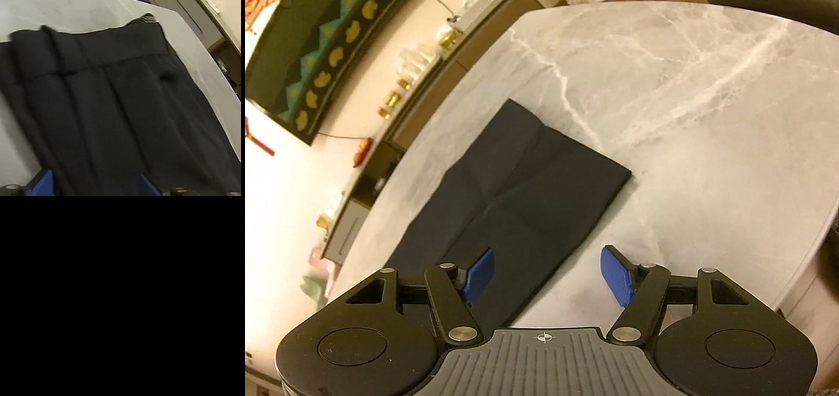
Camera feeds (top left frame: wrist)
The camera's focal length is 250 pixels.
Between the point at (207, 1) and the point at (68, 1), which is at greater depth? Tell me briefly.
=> That's the point at (207, 1).
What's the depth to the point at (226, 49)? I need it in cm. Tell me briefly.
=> The depth is 182 centimetres.
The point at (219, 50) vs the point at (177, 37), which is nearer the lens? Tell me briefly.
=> The point at (177, 37) sits closer.
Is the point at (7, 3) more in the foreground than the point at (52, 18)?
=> yes
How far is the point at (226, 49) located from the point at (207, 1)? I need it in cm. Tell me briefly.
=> Close to 42 centimetres.
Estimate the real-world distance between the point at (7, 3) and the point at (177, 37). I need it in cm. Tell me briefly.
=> It comes to 42 centimetres.
